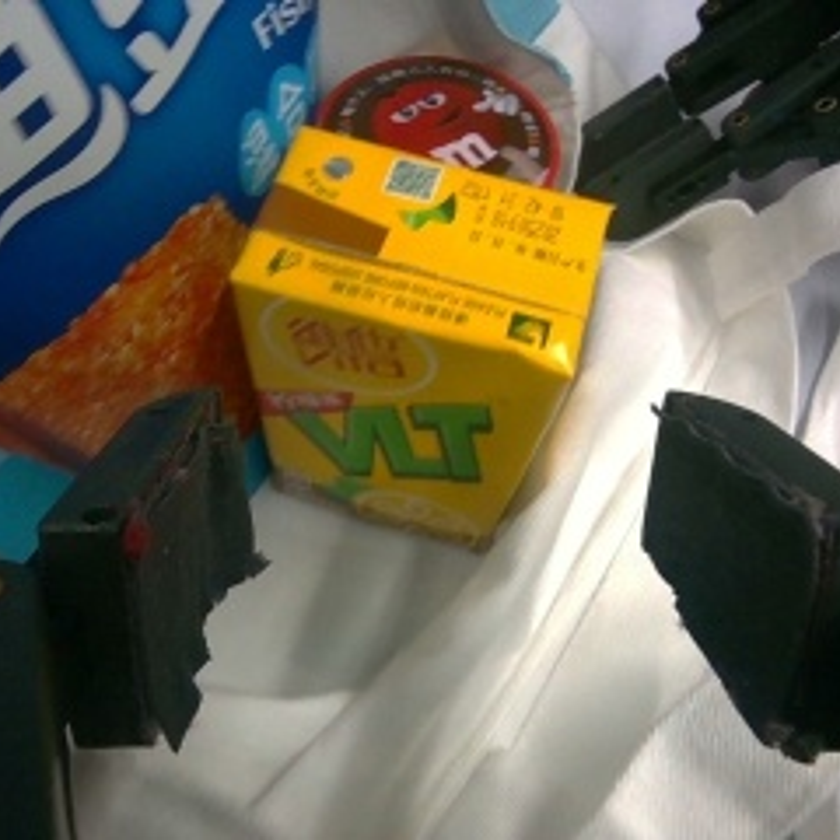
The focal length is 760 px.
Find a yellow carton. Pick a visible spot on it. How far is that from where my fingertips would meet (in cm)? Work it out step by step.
Where the fingertips would meet: at (438, 434), depth ≈ 11.2 cm
Yellow carton: at (414, 278), depth ≈ 13.7 cm
Forward = object depth - fingertip depth = 13.7 - 11.2 = 2.5 cm
Right of the fingertips ≈ -0.2 cm
Down from the fingertips ≈ -2.8 cm
Total distance = √(forward² + right² + down²) = √(2.5² + (-0.2)² + (-2.8)²) = 3.8 cm
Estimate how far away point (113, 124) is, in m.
0.12
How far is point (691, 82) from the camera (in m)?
0.24
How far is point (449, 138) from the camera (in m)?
0.19
